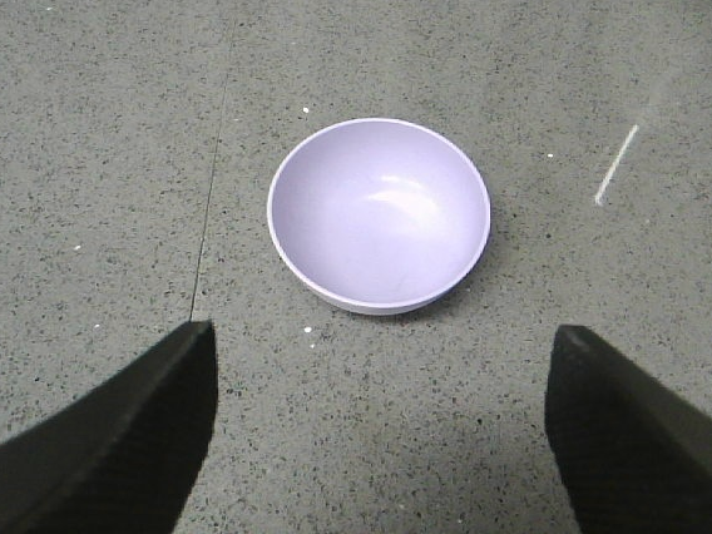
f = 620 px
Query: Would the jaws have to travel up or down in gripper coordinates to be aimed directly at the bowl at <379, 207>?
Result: Go down.
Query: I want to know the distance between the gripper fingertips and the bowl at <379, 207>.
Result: Around 11.8 in, I'd say.
